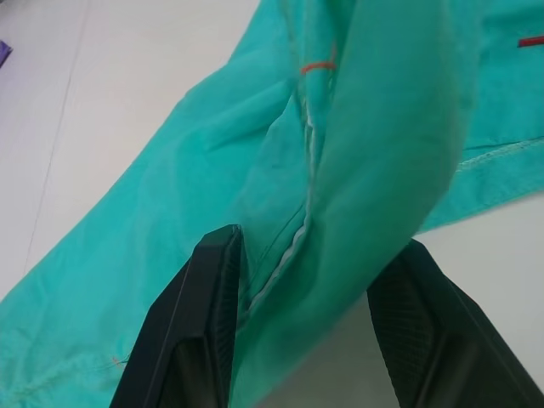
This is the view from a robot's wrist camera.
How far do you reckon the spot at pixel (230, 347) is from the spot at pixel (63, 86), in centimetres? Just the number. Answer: 37.2
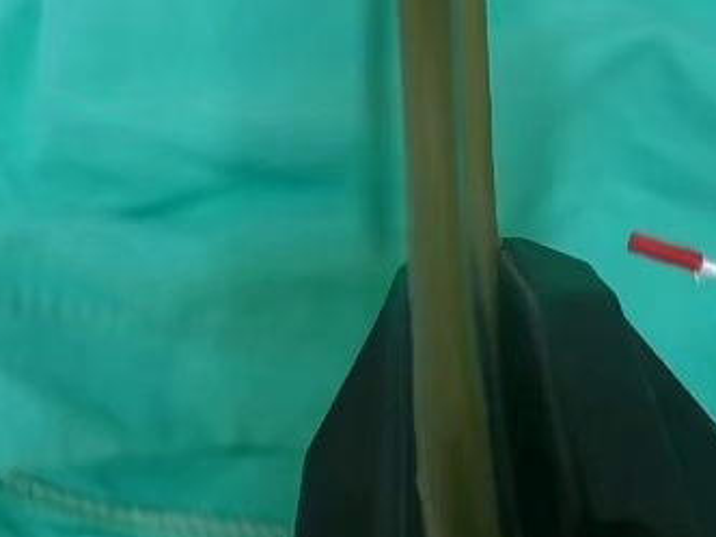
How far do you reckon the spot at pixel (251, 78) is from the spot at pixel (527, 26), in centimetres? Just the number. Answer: 4.9
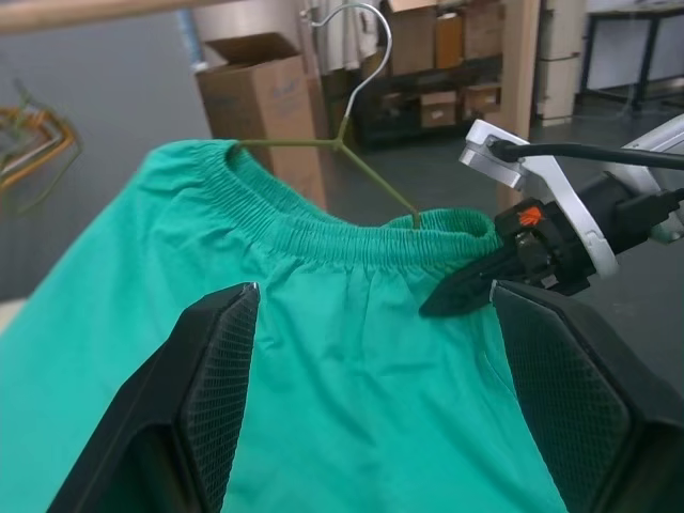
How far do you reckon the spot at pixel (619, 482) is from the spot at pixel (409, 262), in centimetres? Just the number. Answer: 20.4
